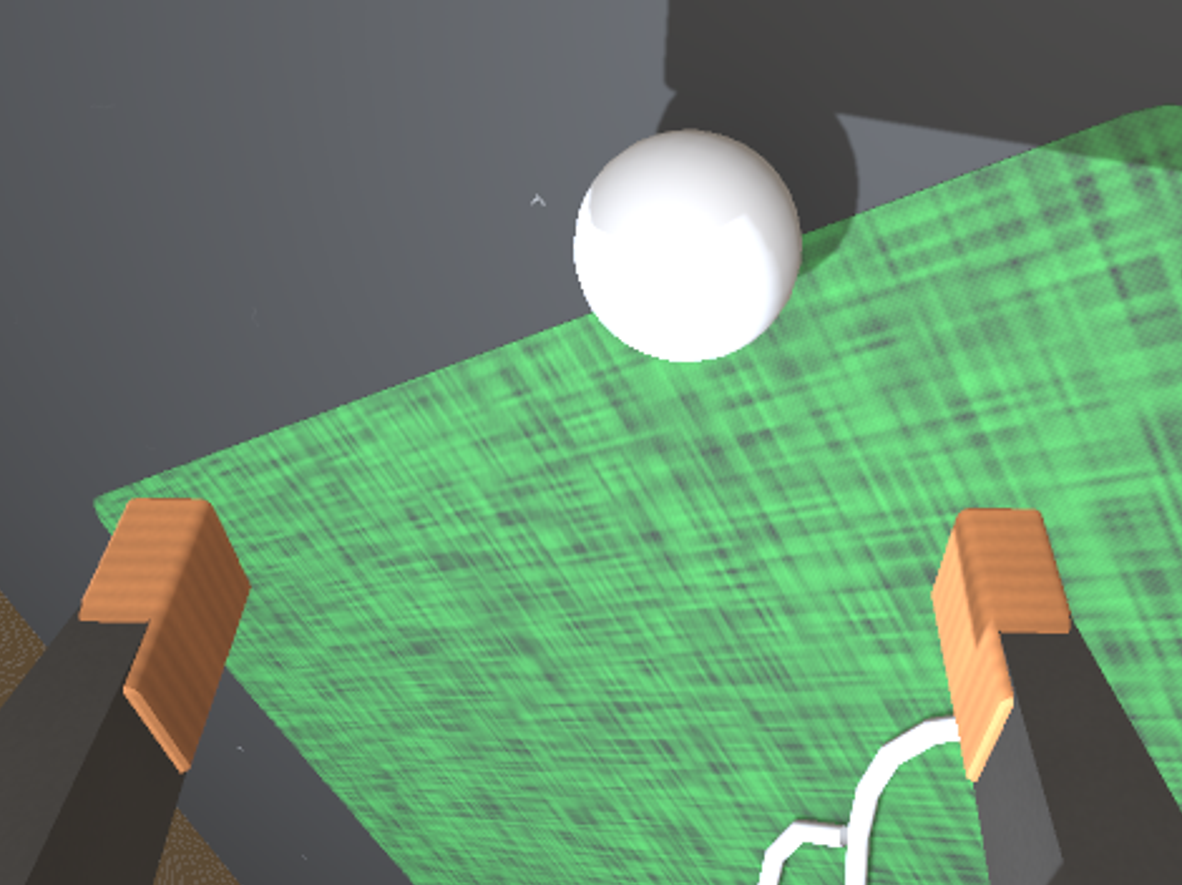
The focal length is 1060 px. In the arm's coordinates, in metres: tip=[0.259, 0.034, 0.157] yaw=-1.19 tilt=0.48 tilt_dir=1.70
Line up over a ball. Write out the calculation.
Ball: pixel (687, 245)
Spot straight below the gripper: (841, 237)
Offset right in the image ≈ -0.014 m
Offset up in the image ≈ 0.012 m
Image right, in the arm's axes = (cos(yaw), sin(yaw)) = (cos(-1.19), sin(-1.19)) = (0.372, -0.928)
Image up, in the arm's axes = (-sin(yaw), cos(yaw)) = (0.928, 0.372)
Move = offset right · image right + offset up · image up = -0.014 · (0.372, -0.928) + 0.012 · (0.928, 0.372) = (0.006, 0.017) m
Target = tip + move = (0.259, 0.034) + (0.006, 0.017) = (0.265, 0.051) m
Distance to move = √(0.006² + 0.017²) = 0.018 m
Lined up to begin with (within 0.02 m)? 0.018 < 0.02, so yes
